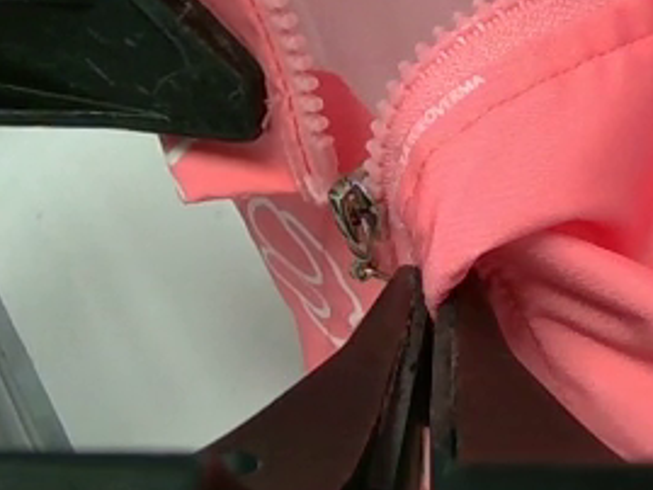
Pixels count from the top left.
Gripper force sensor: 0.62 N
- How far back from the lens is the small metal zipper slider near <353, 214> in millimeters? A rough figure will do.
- 153 mm
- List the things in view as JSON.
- ["pink fabric garment", "zipper", "metal zipper slider", "dark gripper jaws", "pale surface"]
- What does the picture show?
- Dark gripper jaws are pinching a pink garment beside its partly open zipper, above a pale surface.
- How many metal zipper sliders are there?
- Just one
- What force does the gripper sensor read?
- The gripper force sensor reads 0.62 N.
